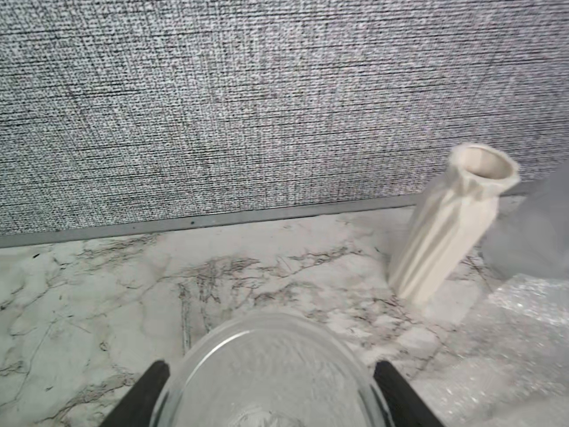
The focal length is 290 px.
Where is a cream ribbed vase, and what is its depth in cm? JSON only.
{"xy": [455, 211], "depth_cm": 25.4}
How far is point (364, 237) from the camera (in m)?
0.410
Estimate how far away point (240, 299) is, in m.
0.358
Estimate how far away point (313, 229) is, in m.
0.420
